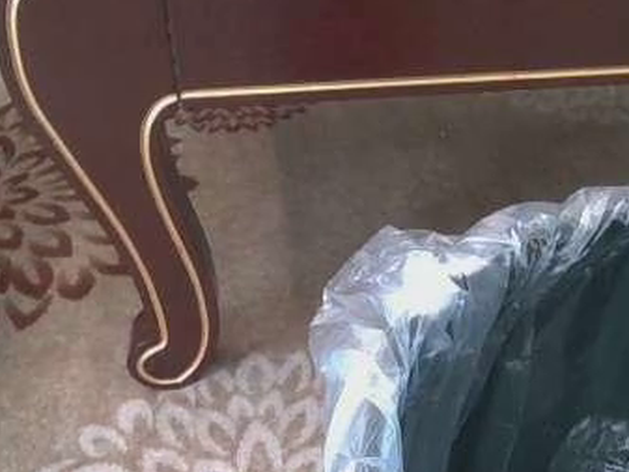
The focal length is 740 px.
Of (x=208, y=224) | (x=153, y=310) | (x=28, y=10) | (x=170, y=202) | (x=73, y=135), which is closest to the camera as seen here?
(x=28, y=10)

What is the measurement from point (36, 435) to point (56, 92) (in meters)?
0.344

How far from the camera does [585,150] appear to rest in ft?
3.726

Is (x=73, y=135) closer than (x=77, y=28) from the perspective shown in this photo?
No

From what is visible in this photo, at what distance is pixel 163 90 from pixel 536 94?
2.898 ft

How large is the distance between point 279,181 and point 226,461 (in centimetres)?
49.2

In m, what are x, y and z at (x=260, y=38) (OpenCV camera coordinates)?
(-0.038, -0.140, 0.550)

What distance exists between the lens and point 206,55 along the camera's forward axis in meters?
0.554

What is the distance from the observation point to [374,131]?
1188 mm

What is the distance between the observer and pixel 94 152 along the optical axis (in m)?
0.593

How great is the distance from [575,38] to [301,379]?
40.8 cm

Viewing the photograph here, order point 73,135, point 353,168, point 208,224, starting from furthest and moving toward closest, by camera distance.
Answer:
1. point 353,168
2. point 208,224
3. point 73,135

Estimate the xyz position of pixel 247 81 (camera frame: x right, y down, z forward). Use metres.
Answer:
(-0.050, -0.114, 0.570)

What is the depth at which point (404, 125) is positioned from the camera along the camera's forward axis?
120.4 centimetres

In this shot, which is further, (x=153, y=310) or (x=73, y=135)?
(x=153, y=310)

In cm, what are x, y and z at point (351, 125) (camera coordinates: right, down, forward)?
(6.1, -17.2, 120.6)

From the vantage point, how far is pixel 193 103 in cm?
57.6

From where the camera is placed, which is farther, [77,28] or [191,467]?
[191,467]

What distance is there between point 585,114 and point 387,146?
1.130 feet

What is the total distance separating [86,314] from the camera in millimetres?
848

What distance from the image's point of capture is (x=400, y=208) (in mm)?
1012

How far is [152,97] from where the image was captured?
1.870 feet

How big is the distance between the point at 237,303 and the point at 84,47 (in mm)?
387
